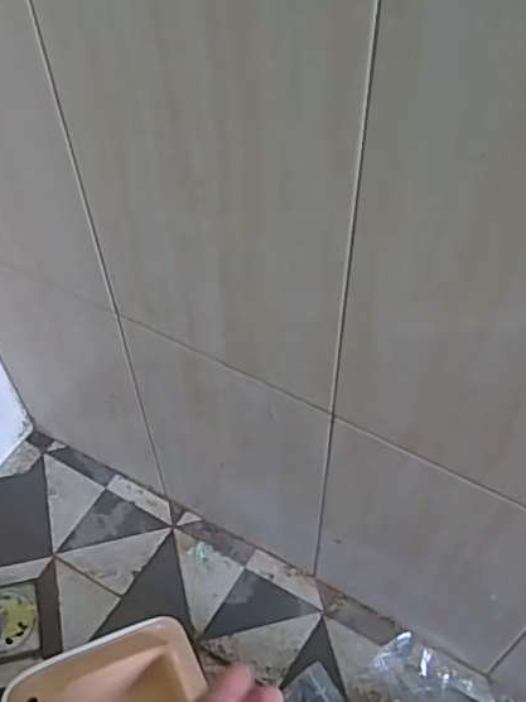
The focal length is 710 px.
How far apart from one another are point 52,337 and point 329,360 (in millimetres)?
422

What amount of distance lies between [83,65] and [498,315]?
1.102 ft

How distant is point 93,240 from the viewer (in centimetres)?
67.8

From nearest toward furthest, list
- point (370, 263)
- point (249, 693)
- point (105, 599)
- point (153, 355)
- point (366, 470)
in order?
point (249, 693) → point (370, 263) → point (366, 470) → point (153, 355) → point (105, 599)

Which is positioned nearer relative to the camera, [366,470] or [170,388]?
[366,470]

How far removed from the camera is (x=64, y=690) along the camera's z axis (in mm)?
567

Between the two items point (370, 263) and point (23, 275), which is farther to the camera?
point (23, 275)

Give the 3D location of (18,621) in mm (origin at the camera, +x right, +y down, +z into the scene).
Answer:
(-344, 379, 933)

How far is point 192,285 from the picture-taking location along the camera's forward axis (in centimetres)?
64.6

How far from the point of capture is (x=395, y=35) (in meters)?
0.400

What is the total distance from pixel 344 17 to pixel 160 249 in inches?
10.75

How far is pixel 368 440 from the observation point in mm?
658

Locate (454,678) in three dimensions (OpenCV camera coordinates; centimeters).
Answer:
(24.6, 42.1, 85.2)

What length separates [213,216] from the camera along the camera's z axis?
1.853 ft

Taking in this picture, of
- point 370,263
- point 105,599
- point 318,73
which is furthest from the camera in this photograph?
point 105,599

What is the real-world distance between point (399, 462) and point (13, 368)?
0.613 metres

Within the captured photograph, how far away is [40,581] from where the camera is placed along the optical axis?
0.969 metres

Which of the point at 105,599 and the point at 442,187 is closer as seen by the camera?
the point at 442,187

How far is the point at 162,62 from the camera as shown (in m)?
0.503

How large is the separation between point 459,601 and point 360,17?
0.614 m

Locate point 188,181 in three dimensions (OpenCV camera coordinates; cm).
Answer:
(-5.6, -12.0, 55.6)

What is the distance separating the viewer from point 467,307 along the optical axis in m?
0.489

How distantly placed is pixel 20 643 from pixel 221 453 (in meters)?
0.403
